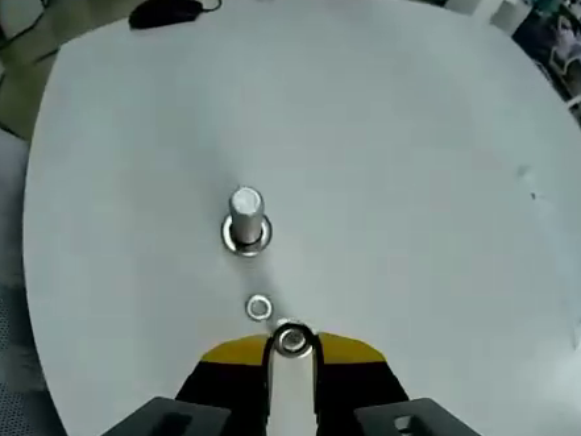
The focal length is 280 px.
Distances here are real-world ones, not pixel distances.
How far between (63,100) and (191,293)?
0.286 metres

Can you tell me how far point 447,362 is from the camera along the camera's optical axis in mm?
192

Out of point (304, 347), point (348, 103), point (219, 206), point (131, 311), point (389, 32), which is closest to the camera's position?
point (304, 347)

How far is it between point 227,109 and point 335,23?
0.818 feet

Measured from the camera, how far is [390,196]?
0.788ft

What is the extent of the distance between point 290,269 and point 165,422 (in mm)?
158

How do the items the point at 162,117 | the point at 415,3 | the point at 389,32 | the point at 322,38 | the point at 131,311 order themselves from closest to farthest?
the point at 131,311
the point at 162,117
the point at 322,38
the point at 389,32
the point at 415,3

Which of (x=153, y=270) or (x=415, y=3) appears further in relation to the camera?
(x=415, y=3)

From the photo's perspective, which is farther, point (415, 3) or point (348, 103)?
point (415, 3)

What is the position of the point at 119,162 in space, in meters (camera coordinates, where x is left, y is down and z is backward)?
(0.154, -0.050, -0.214)

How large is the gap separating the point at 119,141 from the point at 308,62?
0.228 meters

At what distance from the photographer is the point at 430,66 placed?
0.340 metres

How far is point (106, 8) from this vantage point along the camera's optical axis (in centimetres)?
138.4

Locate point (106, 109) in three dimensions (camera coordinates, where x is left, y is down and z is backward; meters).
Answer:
(0.195, -0.115, -0.233)

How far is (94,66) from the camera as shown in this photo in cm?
25.7

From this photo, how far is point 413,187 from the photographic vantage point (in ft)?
0.814

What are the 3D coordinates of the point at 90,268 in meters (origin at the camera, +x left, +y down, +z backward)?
(0.159, 0.041, -0.178)

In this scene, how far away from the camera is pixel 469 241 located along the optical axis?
0.779 ft

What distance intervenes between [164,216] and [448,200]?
0.263 m

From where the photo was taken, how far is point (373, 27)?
1.177ft

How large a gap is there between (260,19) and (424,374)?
18.18 inches

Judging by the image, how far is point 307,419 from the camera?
0.540 feet

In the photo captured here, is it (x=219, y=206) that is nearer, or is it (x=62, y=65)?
(x=219, y=206)
